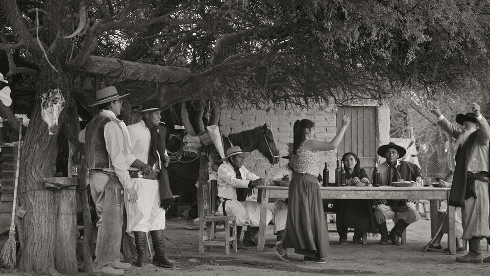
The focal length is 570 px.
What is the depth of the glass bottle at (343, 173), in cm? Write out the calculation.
Edge pixels: (342, 161), (343, 186)
True size ~ 37.1 cm
Size in the image = sqrt((343 - 342)**2 + (186 - 161)**2) = 25 px
Depth = focal length * true size / size in the image = 570 * 37.1 / 25 = 845.9 cm
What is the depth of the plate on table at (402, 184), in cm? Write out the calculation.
Edge pixels: (390, 183), (413, 183)
True size ~ 34.1 cm
Size in the image = 413 - 390 = 23 px
Depth = focal length * true size / size in the image = 570 * 34.1 / 23 = 845.1 cm
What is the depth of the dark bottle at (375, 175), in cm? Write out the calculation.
Edge pixels: (376, 161), (376, 186)
True size ~ 37.6 cm
Size in the image = 186 - 161 = 25 px
Depth = focal length * true size / size in the image = 570 * 37.6 / 25 = 857.3 cm
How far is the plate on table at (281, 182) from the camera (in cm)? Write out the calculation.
Edge pixels: (272, 181), (290, 183)
True size ~ 25.4 cm
Size in the image = sqrt((290 - 272)**2 + (183 - 181)**2) = 18 px
Depth = focal length * true size / size in the image = 570 * 25.4 / 18 = 804.3 cm
